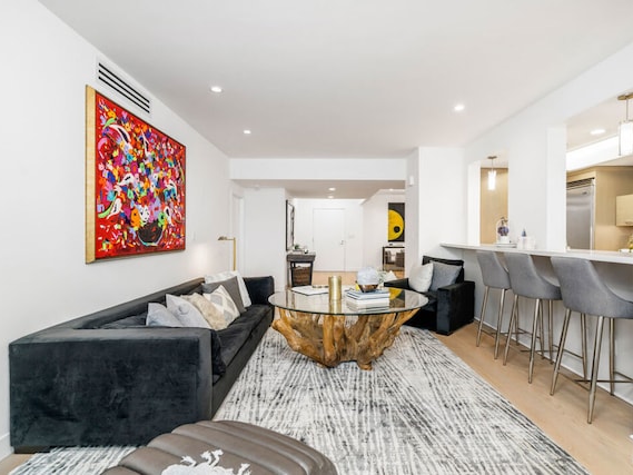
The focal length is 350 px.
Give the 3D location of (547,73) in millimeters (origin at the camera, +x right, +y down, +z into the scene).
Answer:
(1858, -1311, 2692)

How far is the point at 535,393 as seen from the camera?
248 centimetres

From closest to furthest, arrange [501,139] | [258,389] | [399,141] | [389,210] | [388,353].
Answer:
[258,389] < [388,353] < [501,139] < [399,141] < [389,210]

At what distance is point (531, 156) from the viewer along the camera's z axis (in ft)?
11.2

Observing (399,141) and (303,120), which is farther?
(399,141)

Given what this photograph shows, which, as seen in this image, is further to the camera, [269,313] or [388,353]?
[269,313]

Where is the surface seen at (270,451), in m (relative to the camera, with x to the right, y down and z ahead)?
(-0.16, 0.74, 1.20)

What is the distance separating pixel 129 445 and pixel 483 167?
551cm

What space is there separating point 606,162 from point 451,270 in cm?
269

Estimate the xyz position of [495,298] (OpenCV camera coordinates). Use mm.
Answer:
(2260, 769, 4258)

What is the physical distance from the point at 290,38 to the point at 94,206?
5.60ft

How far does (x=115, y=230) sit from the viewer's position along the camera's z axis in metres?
2.60

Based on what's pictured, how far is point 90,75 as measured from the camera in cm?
241

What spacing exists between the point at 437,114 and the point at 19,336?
12.5 ft

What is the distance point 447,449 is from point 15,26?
3.17m

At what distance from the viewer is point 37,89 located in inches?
78.2

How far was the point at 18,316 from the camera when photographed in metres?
1.87

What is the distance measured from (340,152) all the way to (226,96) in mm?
2445

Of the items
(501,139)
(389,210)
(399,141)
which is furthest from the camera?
(389,210)

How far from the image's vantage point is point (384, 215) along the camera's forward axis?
34.2ft

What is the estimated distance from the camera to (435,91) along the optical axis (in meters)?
3.07

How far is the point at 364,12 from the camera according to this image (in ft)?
6.49
